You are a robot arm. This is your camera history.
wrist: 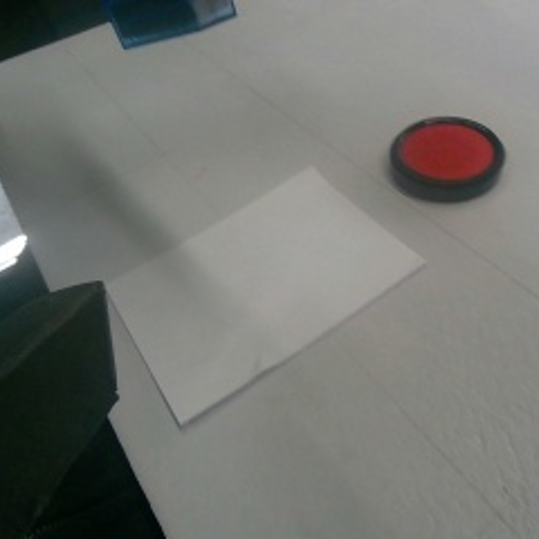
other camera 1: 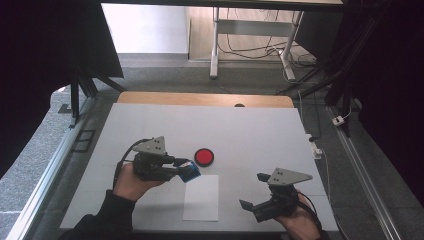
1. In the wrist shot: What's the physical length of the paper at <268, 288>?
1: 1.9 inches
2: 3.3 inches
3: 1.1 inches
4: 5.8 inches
4
